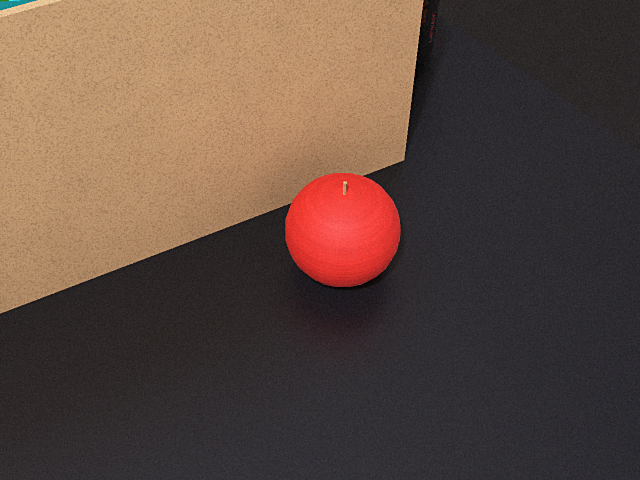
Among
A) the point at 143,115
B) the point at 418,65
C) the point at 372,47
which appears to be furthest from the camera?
the point at 418,65

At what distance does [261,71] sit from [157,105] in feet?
0.227

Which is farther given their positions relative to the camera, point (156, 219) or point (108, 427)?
point (156, 219)

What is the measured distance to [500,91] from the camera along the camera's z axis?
76.6cm

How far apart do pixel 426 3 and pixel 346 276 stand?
0.852 ft

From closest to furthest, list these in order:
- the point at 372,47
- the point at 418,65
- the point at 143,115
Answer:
the point at 143,115
the point at 372,47
the point at 418,65

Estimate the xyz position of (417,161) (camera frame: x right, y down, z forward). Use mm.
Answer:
(75, -61, 713)

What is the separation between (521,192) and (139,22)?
32.3cm

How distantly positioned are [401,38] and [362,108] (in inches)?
2.28

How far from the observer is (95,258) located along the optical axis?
0.622m

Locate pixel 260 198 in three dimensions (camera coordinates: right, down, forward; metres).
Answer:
(-0.043, -0.030, 0.662)

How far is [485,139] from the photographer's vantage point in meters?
0.729

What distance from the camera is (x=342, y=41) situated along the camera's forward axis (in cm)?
59.1

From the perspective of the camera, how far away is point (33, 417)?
0.566m

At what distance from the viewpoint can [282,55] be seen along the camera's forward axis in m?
0.575

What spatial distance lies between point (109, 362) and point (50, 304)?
0.065 m

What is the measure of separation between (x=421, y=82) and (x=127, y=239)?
11.50 inches

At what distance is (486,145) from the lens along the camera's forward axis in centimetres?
72.5

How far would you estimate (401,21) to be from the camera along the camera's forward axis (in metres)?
0.605

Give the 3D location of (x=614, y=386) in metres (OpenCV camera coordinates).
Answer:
(0.187, 0.093, 0.586)

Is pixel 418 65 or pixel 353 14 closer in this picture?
pixel 353 14

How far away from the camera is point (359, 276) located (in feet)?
1.965

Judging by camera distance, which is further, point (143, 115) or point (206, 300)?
point (206, 300)
